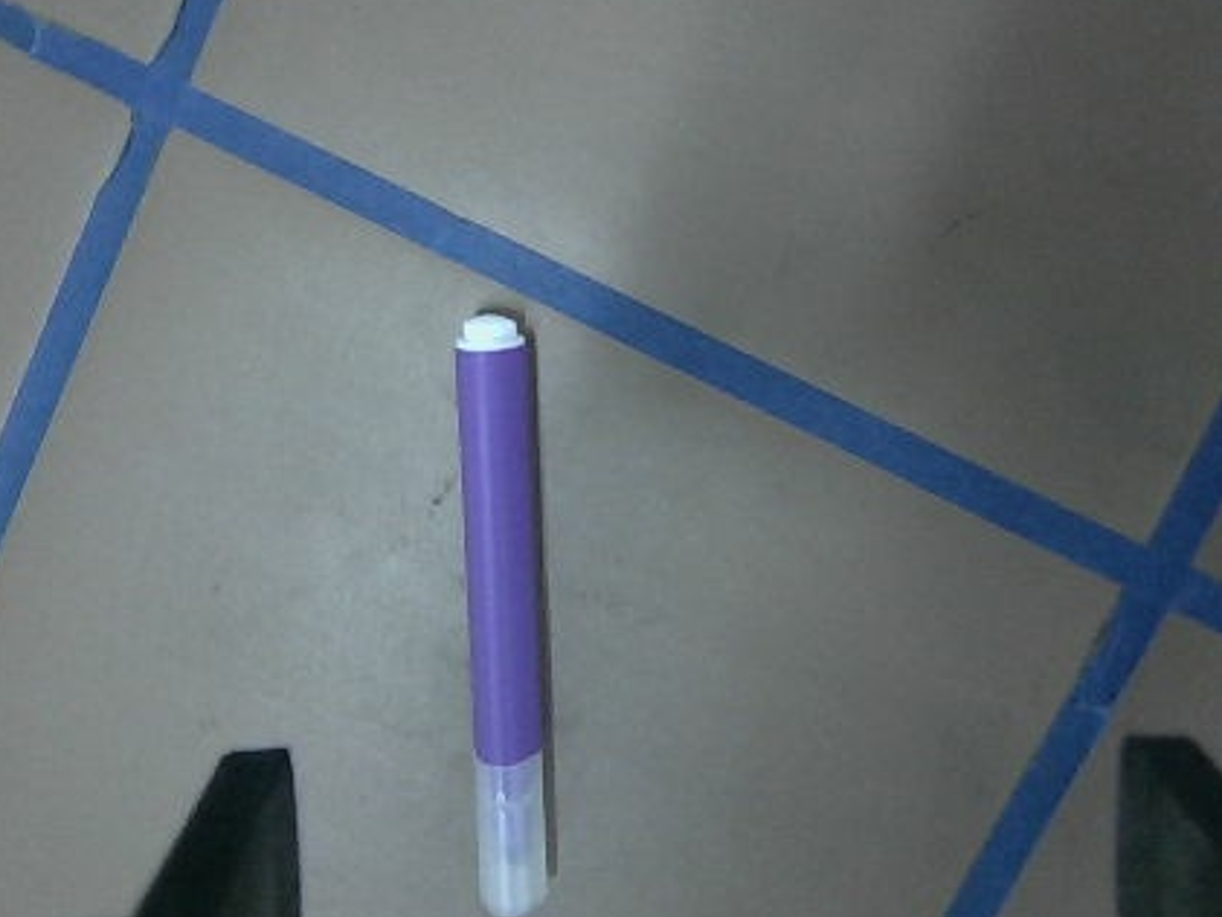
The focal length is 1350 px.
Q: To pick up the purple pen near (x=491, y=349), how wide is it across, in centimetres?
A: The width across the purple pen near (x=491, y=349) works out to 1.6 centimetres.
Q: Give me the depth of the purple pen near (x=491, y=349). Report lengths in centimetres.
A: The estimated depth of the purple pen near (x=491, y=349) from the camera is 28.8 centimetres.
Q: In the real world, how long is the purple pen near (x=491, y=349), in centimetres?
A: The length of the purple pen near (x=491, y=349) is about 13.7 centimetres.
